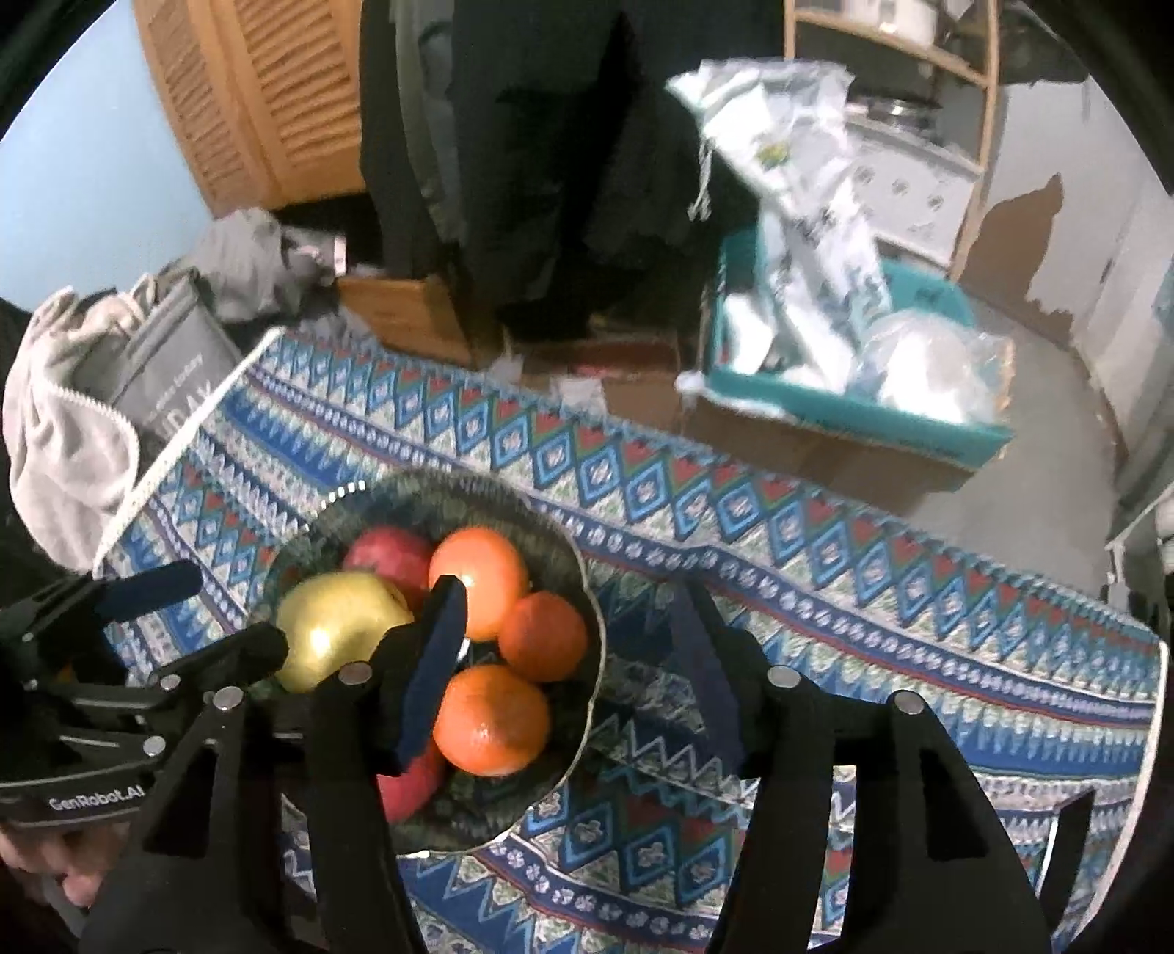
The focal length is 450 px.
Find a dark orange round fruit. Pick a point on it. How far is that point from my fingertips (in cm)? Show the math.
Where the fingertips would meet: pixel (571, 599), depth: about 12.9 cm
Dark orange round fruit: pixel (544, 630), depth: about 21.9 cm
Forward = object depth - fingertip depth = 21.9 - 12.9 = 9.0 cm
Right of the fingertips: about -1.3 cm
Down from the fingertips: about 4.2 cm
Total distance = sqrt(forward^2 + right^2 + down^2) = sqrt(9.0^2 + (-1.3)^2 + 4.2^2) = 10.0 cm
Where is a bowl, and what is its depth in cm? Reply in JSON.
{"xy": [470, 809], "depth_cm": 21.1}
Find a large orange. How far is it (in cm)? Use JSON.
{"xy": [491, 726], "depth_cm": 19.6}
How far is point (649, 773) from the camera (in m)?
0.196
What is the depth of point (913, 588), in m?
0.232
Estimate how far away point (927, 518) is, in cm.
64.1
